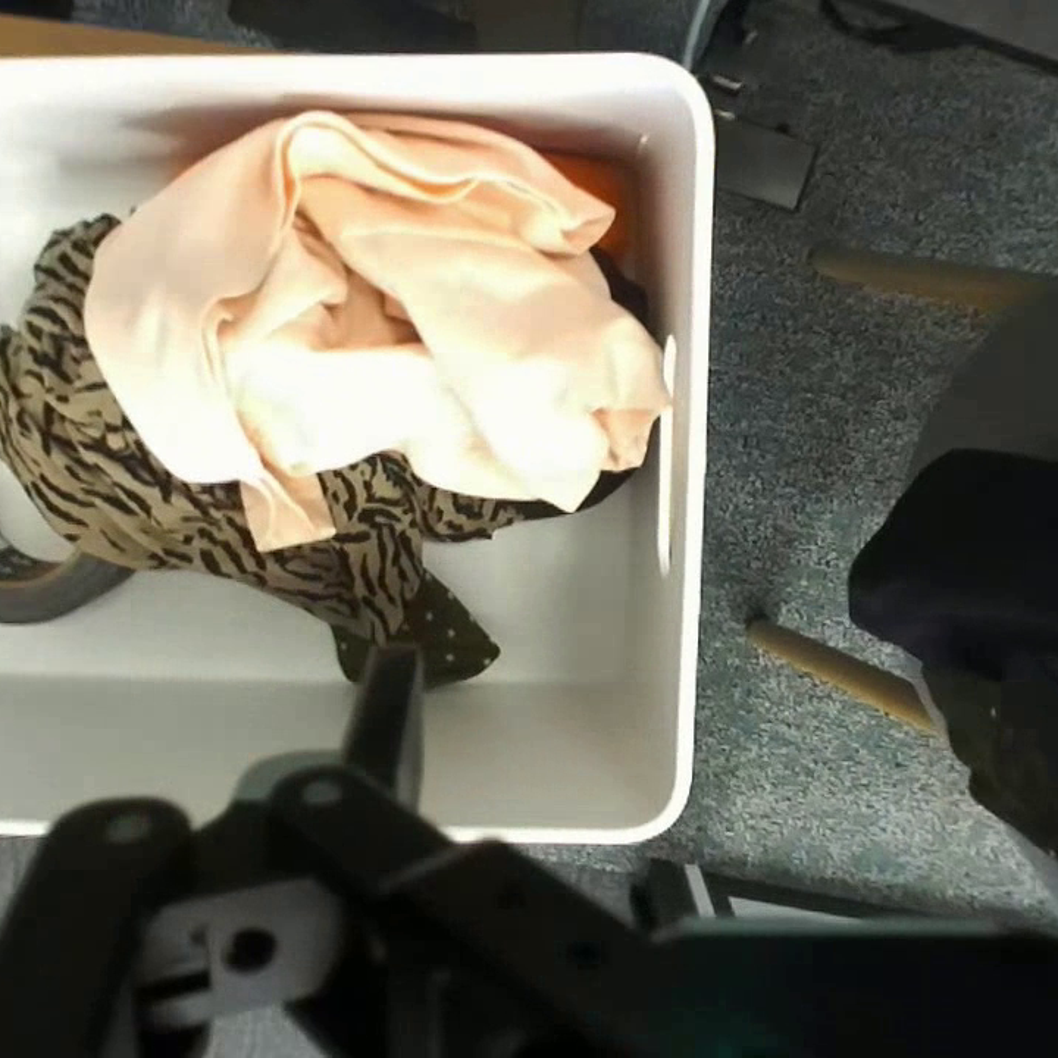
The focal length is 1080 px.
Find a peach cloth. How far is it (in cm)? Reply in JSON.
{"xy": [347, 306], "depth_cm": 42.5}
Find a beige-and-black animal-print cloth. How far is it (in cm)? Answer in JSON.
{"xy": [144, 519], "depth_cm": 48.5}
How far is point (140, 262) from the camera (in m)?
0.40
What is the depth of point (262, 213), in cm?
39.5
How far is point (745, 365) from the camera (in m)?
1.19
